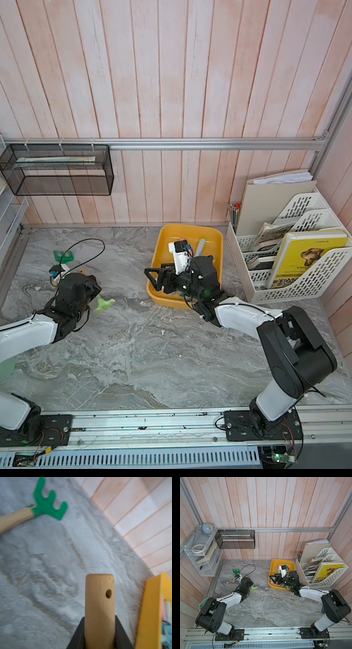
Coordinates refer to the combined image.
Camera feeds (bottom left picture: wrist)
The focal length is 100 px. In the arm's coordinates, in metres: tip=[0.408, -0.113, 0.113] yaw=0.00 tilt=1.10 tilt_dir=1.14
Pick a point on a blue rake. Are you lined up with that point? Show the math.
Blue rake: at (168, 632)
Where the gripper would land, going straight down: (62, 619)
Offset right in the image ≈ 0.331 m
Offset up in the image ≈ -0.039 m
Image right, in the arm's axes = (cos(yaw), sin(yaw)) = (cos(0.00), sin(0.00)) = (1.000, 0.000)
Image up, in the arm's axes = (-sin(yaw), cos(yaw)) = (0.000, 1.000)
Move = offset right · image right + offset up · image up = 0.331 · (1.000, 0.000) + (-0.039) · (0.000, 1.000) = (0.331, -0.039) m
Target = tip + move = (0.408, -0.113) + (0.331, -0.039) = (0.739, -0.152) m
Distance to move = √(0.331² + (-0.039)²) = 0.333 m
Lined up (within 0.02 m)? 0.333 ≥ 0.02, so no
